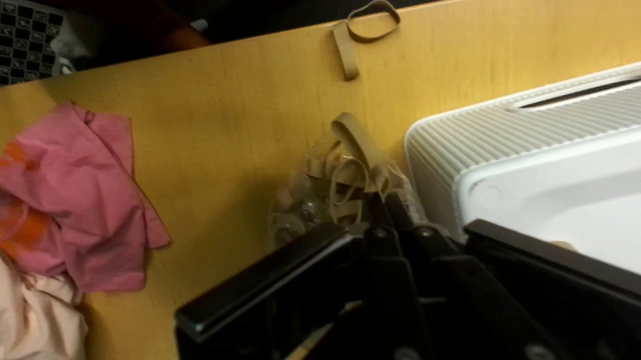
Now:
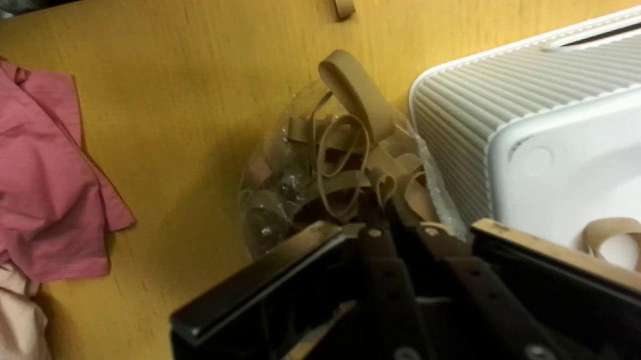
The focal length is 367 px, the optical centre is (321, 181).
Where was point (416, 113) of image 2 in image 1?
[410, 155]
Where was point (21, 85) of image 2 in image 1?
[88, 124]
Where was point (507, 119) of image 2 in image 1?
[468, 165]
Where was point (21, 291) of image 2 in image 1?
[69, 300]
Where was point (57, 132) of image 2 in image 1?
[114, 163]
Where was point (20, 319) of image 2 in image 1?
[68, 325]
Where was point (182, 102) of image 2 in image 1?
[217, 141]
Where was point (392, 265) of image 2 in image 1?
on the gripper
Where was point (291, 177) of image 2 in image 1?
[310, 204]
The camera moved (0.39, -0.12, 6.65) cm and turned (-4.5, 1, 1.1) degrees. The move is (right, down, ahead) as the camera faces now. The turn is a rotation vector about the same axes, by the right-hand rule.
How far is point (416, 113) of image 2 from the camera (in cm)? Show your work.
Same point in image 1: (410, 155)
Lens distortion: small
With the camera's turn undone = (410, 155) rotated by (4.5, -1, -1.1) degrees = (403, 124)
Disparity in x = 403 - 416 = -13 px
Pixels from centre = 403 - 321 = 82 px
Depth = (focal length * move right - pixels from centre * move ahead) / disparity = (367 * 0.39 - 82 * 6.65) / (-13) = (143.13 - 545.3) / (-13) = -402.17 / (-13) = 30.9 cm
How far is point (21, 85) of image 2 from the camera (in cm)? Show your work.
Same point in image 1: (88, 124)
Lens distortion: small
With the camera's turn undone = (88, 124) rotated by (4.5, -1, -1.1) degrees = (74, 98)
Disparity in x = 74 - 21 = 53 px
Pixels from centre = 74 - 321 = -247 px
Depth = (focal length * move right - pixels from centre * move ahead) / disparity = (367 * 0.39 - (-247) * 6.65) / 53 = (143.13 - (-1642.55)) / 53 = 1785.68 / 53 = 33.7 cm
